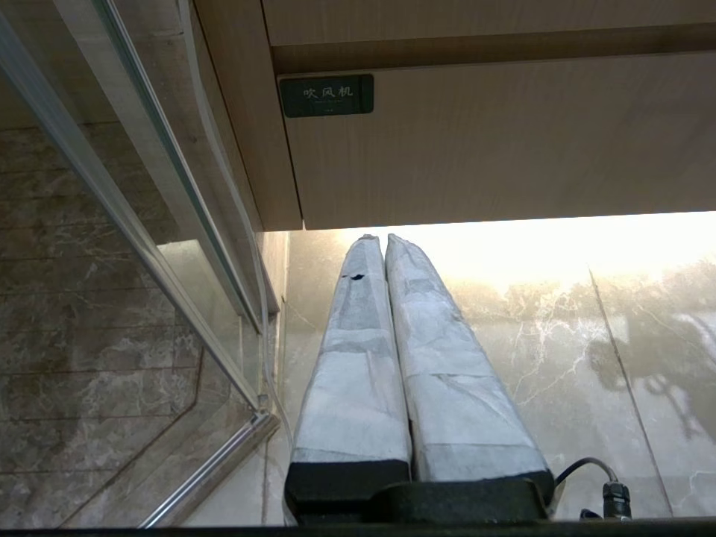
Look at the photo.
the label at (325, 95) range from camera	0.460 metres
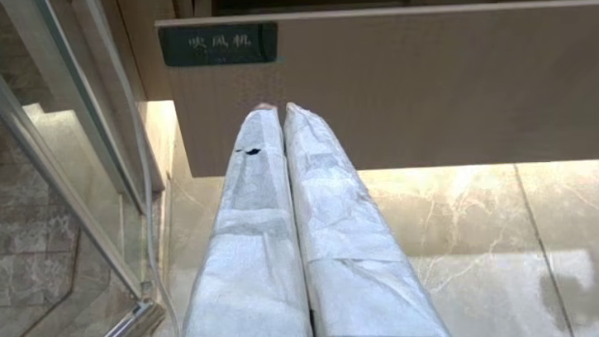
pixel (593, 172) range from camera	0.759 metres
